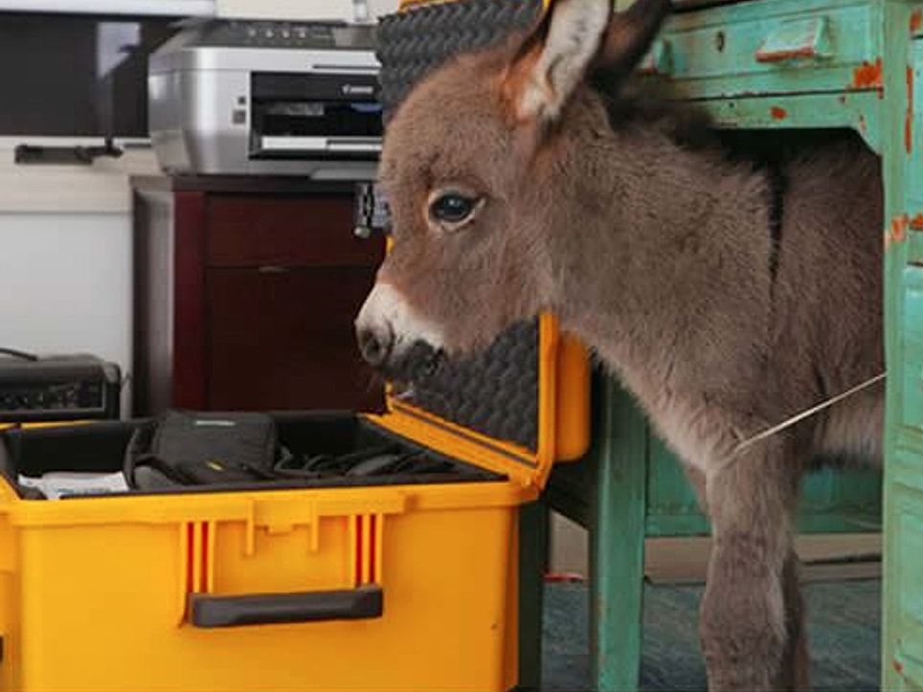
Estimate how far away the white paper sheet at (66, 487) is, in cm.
230.5
